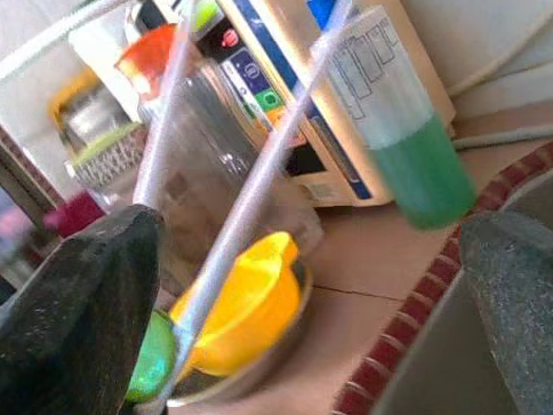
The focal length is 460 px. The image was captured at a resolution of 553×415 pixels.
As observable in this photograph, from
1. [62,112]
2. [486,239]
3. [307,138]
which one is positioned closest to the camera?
[486,239]

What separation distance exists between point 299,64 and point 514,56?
0.208 m

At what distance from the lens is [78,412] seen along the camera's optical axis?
0.062m

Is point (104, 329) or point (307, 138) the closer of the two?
point (104, 329)

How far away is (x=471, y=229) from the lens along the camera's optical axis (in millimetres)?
96

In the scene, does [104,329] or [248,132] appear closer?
[104,329]

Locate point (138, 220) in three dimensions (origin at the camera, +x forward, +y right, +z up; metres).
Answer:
(0.087, -0.026, -0.002)

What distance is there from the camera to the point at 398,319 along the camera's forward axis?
0.300 meters

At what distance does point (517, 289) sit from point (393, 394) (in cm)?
21.9

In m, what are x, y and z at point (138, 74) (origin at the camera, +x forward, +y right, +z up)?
(0.394, -0.119, 0.114)

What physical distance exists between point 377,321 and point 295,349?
0.217 feet

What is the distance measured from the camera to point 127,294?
0.251ft

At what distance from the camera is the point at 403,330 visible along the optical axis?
11.55 inches

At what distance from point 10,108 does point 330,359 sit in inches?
30.48

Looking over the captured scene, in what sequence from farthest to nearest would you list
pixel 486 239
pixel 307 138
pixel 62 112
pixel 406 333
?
pixel 62 112 > pixel 307 138 > pixel 406 333 > pixel 486 239

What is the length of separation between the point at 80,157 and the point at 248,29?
9.39 inches

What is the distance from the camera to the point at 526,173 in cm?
35.9

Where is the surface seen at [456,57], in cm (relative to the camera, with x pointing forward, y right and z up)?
(44.6, 17.6, 14.7)

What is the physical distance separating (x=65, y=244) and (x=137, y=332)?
20mm

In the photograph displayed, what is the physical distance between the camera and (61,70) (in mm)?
832

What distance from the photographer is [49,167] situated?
0.852 metres

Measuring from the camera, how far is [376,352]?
0.942 feet

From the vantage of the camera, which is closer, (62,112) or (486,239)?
(486,239)
